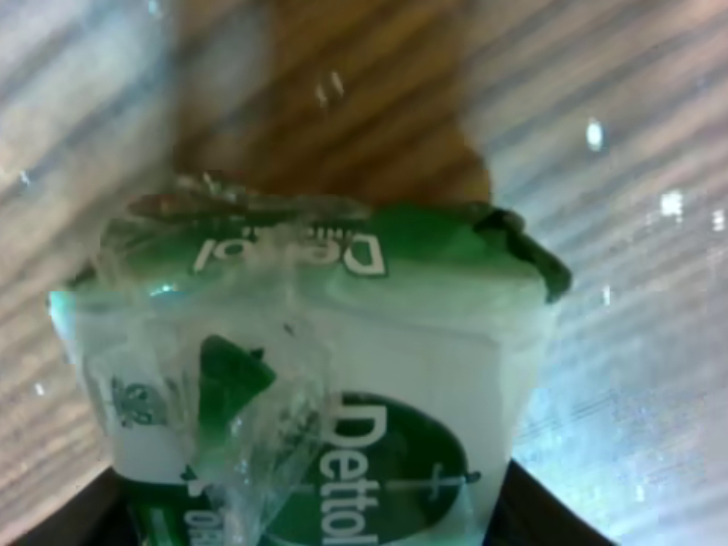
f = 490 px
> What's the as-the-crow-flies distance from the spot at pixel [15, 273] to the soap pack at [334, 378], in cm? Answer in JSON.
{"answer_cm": 5.5}
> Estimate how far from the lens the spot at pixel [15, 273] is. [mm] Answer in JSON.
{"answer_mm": 72}
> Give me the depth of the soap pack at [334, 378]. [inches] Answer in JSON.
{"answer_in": 2.2}
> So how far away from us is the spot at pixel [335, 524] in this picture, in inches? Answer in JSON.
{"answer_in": 2.6}
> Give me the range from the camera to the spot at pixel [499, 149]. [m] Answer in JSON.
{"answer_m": 0.070}
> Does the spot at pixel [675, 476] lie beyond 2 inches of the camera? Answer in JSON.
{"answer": true}
